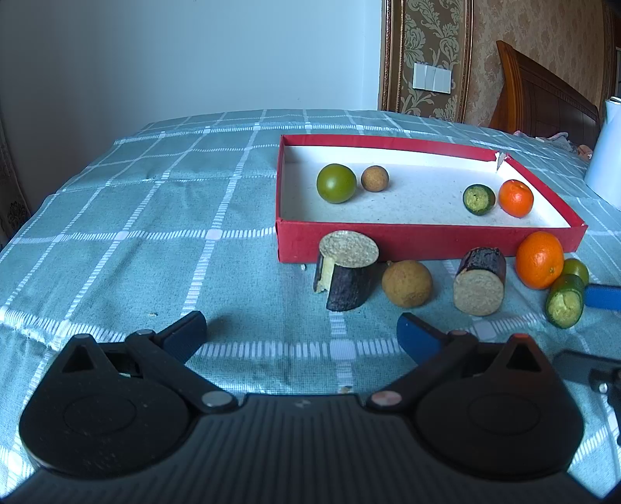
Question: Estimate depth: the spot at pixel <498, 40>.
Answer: around 77.5 centimeters

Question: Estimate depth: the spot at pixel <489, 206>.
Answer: around 23.7 centimeters

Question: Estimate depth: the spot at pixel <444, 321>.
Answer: around 15.3 centimeters

